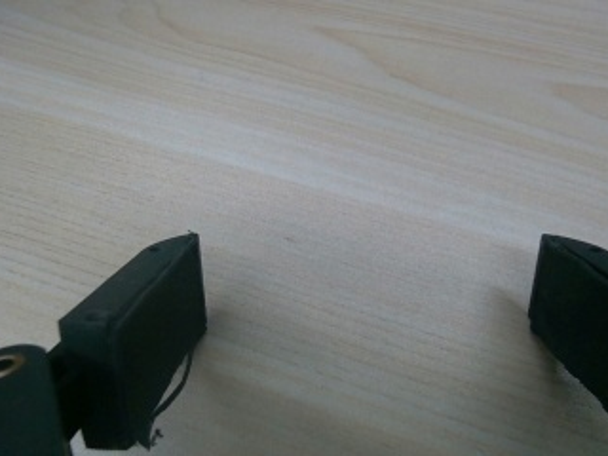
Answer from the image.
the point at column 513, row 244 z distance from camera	11.0 centimetres.
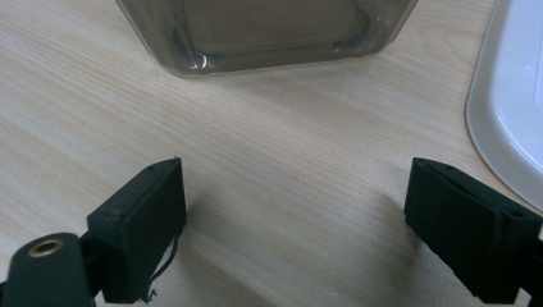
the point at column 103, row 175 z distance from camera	11.1 centimetres.
